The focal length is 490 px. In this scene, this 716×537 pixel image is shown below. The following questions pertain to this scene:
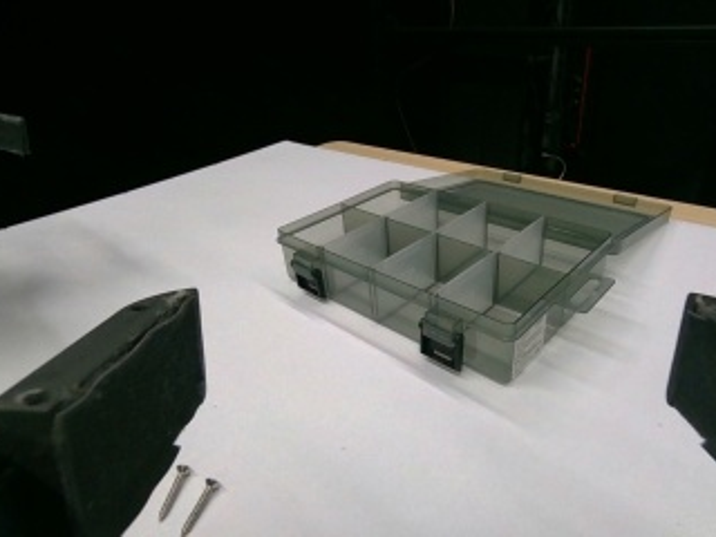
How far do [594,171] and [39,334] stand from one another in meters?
1.64

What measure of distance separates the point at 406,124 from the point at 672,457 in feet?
4.49

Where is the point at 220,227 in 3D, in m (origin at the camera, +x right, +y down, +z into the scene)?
(-0.132, -0.040, 0.478)

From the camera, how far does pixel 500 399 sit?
0.795 ft

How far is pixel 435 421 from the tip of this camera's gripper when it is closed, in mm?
143

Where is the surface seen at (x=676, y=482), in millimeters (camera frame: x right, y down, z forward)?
(131, 88, 191)

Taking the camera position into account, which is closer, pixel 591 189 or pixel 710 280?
pixel 710 280

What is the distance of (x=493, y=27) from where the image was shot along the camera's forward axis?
107.3 cm

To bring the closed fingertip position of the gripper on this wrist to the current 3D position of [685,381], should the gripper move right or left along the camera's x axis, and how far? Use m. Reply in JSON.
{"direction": "right", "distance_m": 0.038}

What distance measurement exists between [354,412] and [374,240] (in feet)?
0.48

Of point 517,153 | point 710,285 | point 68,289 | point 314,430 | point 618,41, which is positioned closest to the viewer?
point 314,430

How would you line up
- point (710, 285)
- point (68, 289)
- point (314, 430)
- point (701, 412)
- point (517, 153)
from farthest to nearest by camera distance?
point (517, 153) > point (68, 289) > point (710, 285) > point (314, 430) > point (701, 412)

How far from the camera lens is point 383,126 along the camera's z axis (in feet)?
4.60

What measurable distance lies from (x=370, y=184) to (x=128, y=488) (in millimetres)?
485

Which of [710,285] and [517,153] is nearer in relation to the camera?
[710,285]

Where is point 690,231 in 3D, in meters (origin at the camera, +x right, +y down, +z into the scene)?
(0.265, -0.030, 0.370)

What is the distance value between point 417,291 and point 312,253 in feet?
0.29

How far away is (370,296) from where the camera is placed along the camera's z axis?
303mm

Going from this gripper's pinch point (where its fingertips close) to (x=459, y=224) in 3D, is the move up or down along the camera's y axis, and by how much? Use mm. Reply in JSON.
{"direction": "up", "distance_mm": 38}

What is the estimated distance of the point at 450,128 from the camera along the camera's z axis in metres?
1.54

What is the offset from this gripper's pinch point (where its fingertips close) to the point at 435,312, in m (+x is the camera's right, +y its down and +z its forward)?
(0.026, 0.017, 0.148)

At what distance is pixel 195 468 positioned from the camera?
0.754 feet

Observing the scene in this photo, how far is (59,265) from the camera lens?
439 mm

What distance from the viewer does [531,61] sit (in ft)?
4.31

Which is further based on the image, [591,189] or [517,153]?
[517,153]

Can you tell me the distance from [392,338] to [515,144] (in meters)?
1.29

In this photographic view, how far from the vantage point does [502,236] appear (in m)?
0.37
